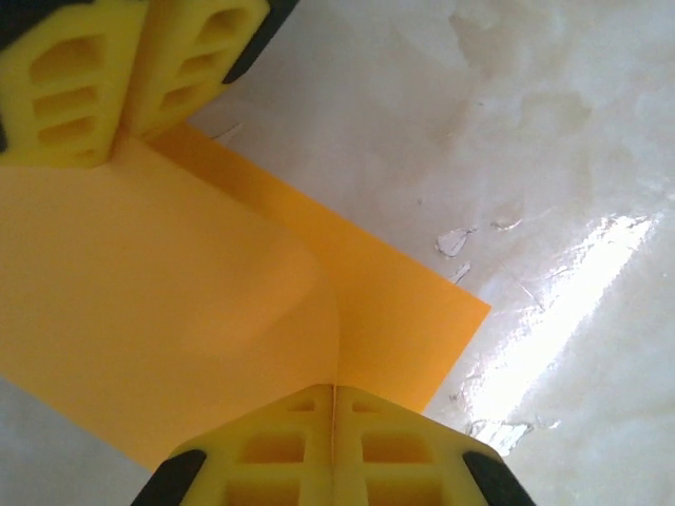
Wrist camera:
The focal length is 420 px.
Determine whether the point at (230, 380) is positioned at a distance of less than 23 cm from the camera.
Answer:
yes
Need the farther of the point at (167, 53) and the point at (27, 273) from the camera.
Answer:
the point at (27, 273)
i need the depth for the point at (632, 442)
Answer:
11.2 cm
Where along the depth axis is the point at (363, 423), counting from the camera?
Answer:
7.4 cm
distance from camera to the point at (251, 241)?
Answer:
11.7 cm
Could you estimate how far the point at (354, 78) is from the camera?
Answer:
11.4 cm
